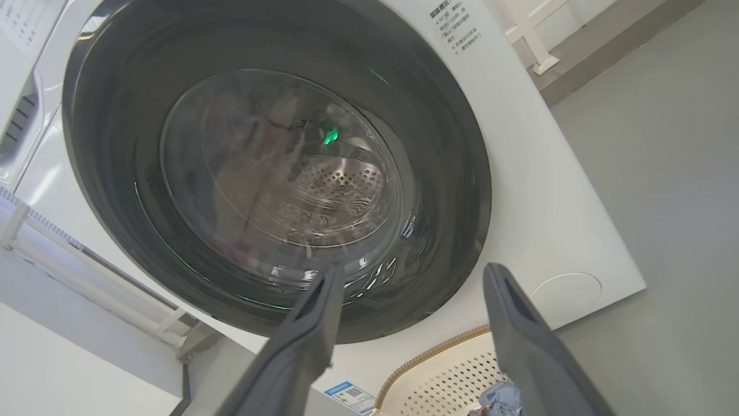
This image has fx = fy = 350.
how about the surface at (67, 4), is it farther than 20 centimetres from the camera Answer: Yes
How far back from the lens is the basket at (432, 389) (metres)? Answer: 0.53 metres
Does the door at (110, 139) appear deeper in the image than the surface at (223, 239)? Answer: No
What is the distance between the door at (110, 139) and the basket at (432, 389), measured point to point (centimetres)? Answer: 52 centimetres
